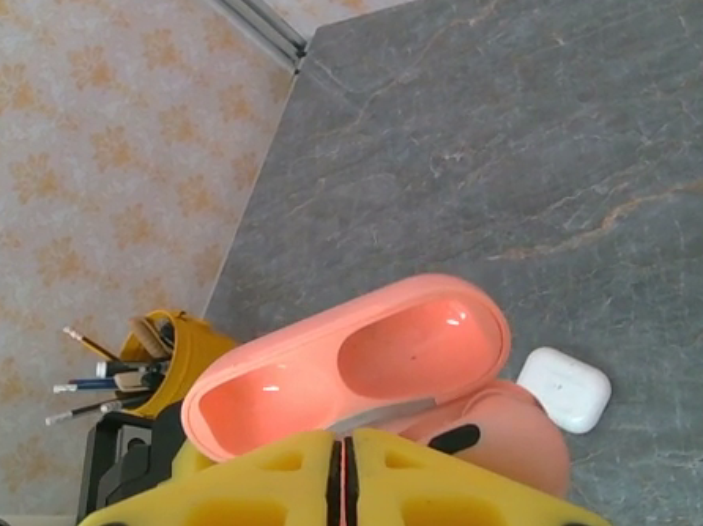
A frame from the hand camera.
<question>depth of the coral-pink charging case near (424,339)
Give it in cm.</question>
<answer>About 10.7 centimeters.</answer>
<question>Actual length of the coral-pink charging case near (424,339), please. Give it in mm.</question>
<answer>around 60 millimeters</answer>
